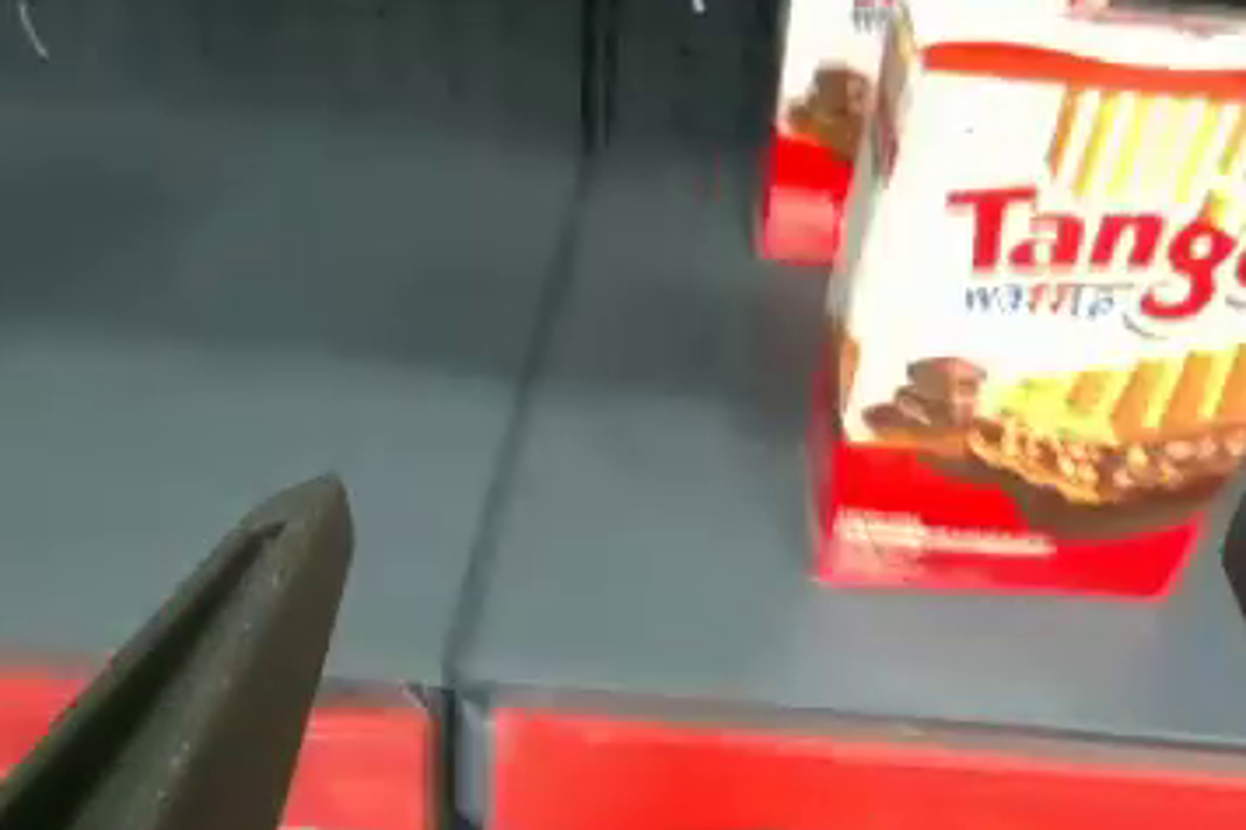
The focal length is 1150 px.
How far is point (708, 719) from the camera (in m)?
0.269
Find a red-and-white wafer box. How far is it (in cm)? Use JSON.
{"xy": [1128, 162], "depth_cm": 21.8}
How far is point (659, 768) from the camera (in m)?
0.268
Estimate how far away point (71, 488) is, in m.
0.303
